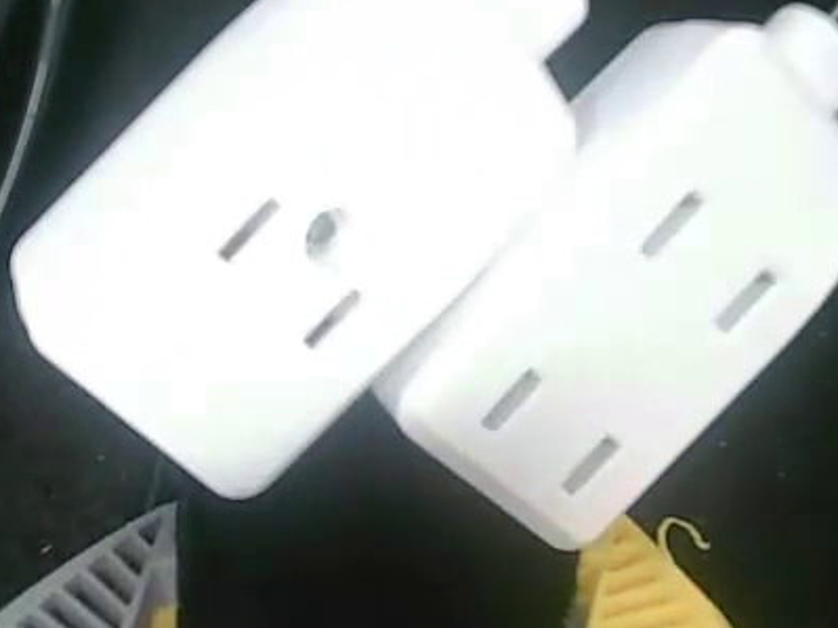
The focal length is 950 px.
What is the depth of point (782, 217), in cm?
9.2
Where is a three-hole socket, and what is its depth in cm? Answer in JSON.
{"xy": [297, 286], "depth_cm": 8.8}
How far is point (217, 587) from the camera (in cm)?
12.6
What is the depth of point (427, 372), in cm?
9.3
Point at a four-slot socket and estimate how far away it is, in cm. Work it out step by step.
Location: (641, 286)
Opposite edges: (479, 489), (835, 21)
Size in the image = √((835 − 479)² + (489 − 21)²) = 588 px
Actual size ≈ 5.7 cm
Distance = focal length × actual size ÷ size in the image = 950 × 5.7 ÷ 588 = 9.2 cm
